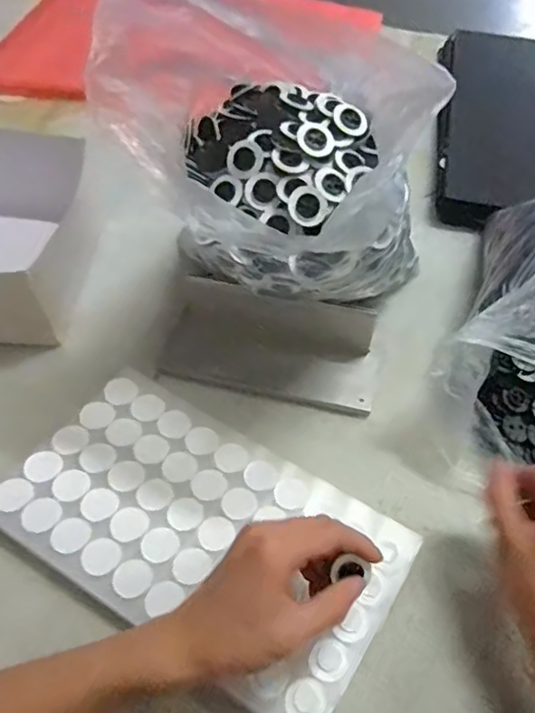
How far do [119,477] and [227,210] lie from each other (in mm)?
224

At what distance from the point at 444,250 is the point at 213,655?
19.94 inches

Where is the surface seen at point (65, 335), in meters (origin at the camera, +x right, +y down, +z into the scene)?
(-0.190, -0.018, 0.561)

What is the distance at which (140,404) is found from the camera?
0.490m

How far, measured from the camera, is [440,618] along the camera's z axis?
1.286 feet

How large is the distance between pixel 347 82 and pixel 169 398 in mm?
286

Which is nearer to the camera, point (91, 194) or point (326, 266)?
point (326, 266)

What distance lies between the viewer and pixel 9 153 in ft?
2.205

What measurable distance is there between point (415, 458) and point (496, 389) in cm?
9.7

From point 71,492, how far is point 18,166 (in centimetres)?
42.1

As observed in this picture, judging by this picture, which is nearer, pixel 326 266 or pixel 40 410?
pixel 326 266

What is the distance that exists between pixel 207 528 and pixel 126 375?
16.2 centimetres

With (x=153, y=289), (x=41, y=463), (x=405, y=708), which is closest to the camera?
(x=405, y=708)

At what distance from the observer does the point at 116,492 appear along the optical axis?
442mm

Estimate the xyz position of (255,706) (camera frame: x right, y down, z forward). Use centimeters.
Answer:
(-0.7, 22.5, 35.0)

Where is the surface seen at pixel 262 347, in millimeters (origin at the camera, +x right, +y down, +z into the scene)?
(-3, -7, 550)

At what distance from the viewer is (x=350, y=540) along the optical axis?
1.114ft

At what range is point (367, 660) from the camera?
375mm

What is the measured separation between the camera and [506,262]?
1.682 ft

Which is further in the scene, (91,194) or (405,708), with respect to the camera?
(91,194)

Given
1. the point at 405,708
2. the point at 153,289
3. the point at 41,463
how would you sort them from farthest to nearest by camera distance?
the point at 153,289 → the point at 41,463 → the point at 405,708

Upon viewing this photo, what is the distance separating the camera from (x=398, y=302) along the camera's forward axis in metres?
0.591

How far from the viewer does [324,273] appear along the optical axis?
1.319ft
